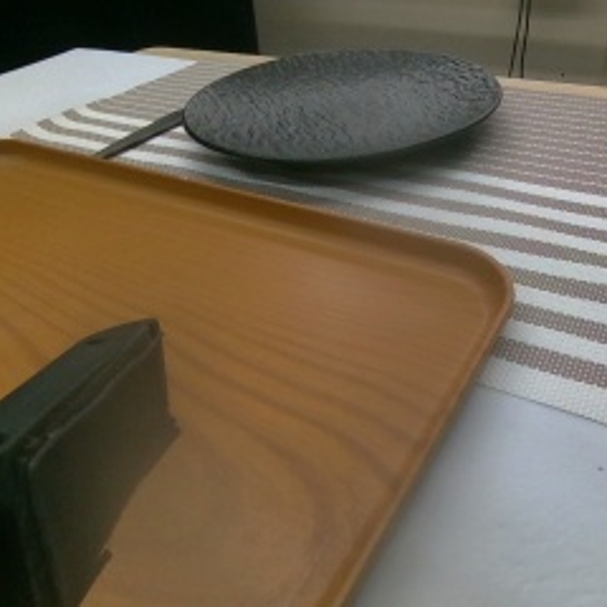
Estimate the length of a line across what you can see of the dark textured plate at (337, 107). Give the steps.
Real span ≈ 20.0 cm
Edge pixels: (185, 116), (500, 95)
Apparent span = √((500 − 185)² + (116 − 95)²) = 316 px
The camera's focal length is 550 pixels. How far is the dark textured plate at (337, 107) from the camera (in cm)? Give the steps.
Depth = focal length × real span ÷ apparent span = 550 × 20.0 ÷ 316 = 34.8 cm
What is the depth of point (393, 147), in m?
0.304
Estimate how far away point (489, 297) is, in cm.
21.7
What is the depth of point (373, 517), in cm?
15.1
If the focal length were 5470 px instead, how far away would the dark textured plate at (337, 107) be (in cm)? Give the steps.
Depth = focal length × real span ÷ apparent span = 5470 × 20.0 ÷ 316 = 346.2 cm
